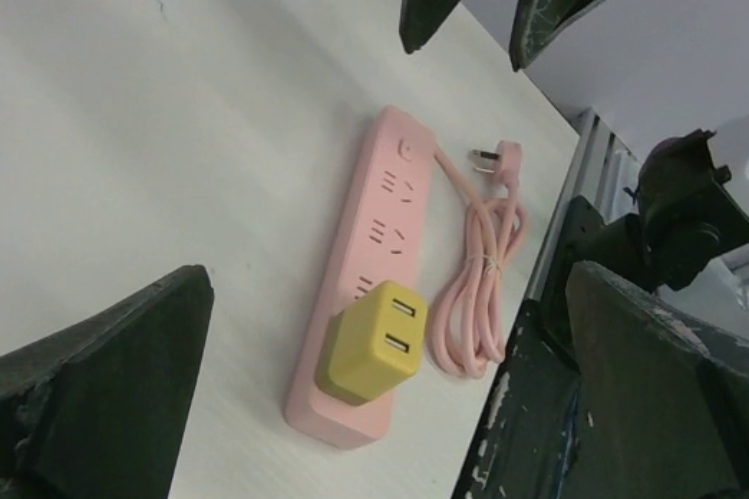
Looking at the yellow plug at x=376, y=331, how wide is it? [inches] Leave out the unit.
=> 2.3
How far is the yellow plug at x=376, y=331 away from the socket at x=376, y=245? [inches] Leave out the unit.
=> 3.7
